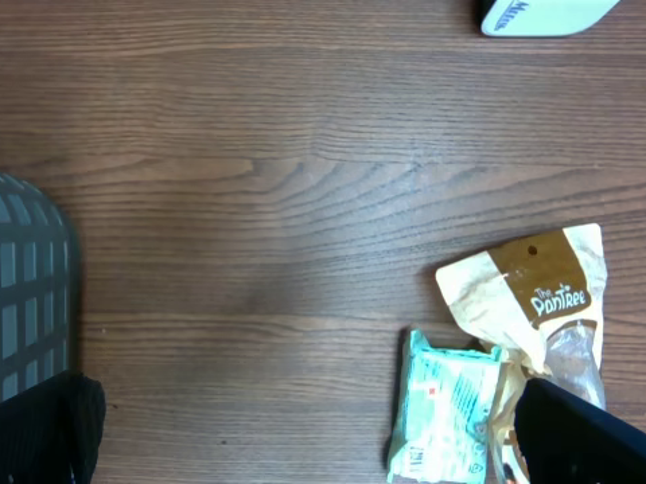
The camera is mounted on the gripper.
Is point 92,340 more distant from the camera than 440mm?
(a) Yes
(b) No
b
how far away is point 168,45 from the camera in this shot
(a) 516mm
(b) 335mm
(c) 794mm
b
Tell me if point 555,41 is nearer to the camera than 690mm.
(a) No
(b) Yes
b
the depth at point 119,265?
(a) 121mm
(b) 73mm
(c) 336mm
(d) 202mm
c
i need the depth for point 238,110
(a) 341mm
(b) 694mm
a
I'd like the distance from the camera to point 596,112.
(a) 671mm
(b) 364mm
b
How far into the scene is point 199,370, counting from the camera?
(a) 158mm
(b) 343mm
b
